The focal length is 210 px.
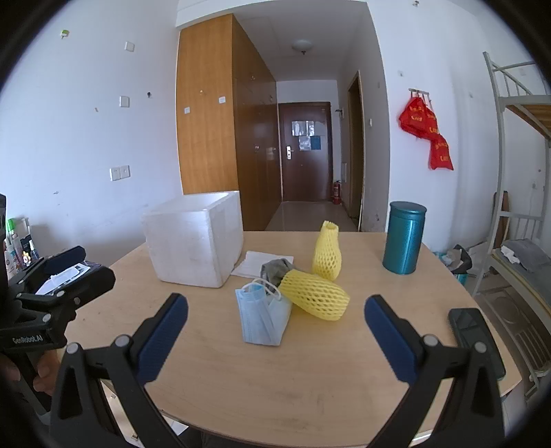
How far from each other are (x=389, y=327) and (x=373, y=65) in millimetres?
2155

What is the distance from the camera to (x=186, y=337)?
277 mm

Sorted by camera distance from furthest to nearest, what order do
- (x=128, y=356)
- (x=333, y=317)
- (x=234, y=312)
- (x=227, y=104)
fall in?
(x=227, y=104)
(x=234, y=312)
(x=333, y=317)
(x=128, y=356)

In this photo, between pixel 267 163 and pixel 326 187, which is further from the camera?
pixel 326 187

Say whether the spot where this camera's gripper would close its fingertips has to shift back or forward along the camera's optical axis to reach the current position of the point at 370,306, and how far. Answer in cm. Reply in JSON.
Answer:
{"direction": "back", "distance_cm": 3.1}

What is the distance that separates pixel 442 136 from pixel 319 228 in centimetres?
191.0

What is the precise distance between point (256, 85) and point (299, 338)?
8.935 feet

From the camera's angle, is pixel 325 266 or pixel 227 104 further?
pixel 227 104

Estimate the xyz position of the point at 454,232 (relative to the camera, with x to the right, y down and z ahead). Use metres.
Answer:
(1.704, -0.020, 1.480)

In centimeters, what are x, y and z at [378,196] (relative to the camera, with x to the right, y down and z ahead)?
(94.4, -34.8, 175.3)

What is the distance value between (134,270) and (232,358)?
406mm

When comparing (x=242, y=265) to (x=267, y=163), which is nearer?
(x=242, y=265)

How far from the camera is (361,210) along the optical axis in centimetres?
238.6

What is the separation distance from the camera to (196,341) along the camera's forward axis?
27.2cm

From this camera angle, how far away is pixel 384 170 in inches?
61.72

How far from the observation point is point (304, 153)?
3922 millimetres

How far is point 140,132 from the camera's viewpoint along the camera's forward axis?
1.216 meters

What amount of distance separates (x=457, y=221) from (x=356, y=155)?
171.7 centimetres

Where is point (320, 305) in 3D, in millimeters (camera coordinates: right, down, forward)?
(63, 102, 288)

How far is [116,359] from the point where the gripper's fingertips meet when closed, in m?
0.100

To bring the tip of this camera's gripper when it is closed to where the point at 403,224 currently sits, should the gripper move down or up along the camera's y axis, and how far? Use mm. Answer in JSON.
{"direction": "up", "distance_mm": 58}

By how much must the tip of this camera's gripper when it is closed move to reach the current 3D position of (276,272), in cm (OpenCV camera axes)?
(-0.1, 2.9, 23.9)

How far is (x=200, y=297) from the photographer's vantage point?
1.228 ft

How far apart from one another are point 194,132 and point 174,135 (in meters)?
0.201

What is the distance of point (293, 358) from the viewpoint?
245mm

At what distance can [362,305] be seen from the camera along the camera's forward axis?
0.330m

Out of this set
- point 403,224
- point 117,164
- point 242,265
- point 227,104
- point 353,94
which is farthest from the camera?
point 353,94
